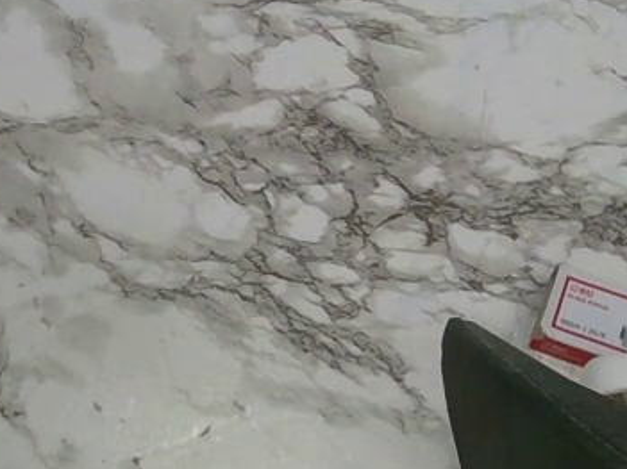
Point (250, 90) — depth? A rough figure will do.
roughly 44 cm
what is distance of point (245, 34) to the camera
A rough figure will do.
roughly 45 cm
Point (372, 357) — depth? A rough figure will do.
roughly 37 cm
